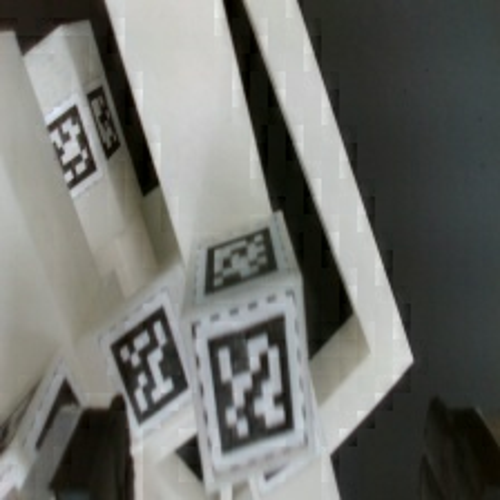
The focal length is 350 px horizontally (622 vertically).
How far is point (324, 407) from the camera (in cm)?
21.5
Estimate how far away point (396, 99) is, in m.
0.212
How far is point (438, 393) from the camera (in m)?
0.252
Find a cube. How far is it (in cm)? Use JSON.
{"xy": [246, 324], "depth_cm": 9.1}
